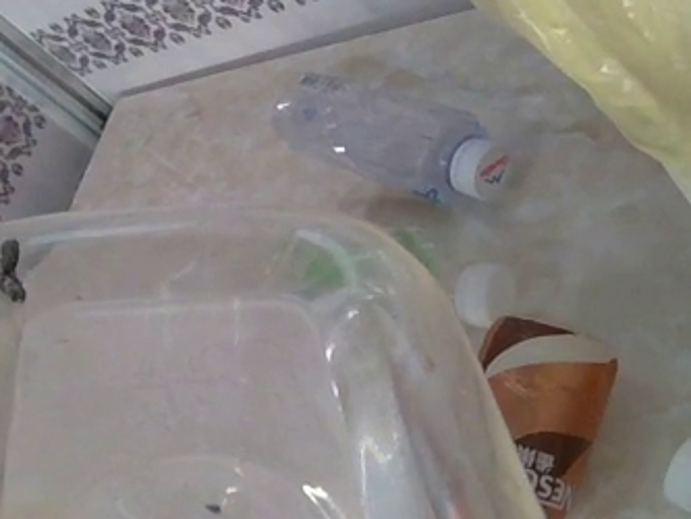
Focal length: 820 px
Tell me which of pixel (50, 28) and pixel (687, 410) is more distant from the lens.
Pixel (50, 28).
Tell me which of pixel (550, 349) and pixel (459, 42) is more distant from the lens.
Pixel (459, 42).
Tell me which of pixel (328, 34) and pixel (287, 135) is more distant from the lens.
Pixel (328, 34).
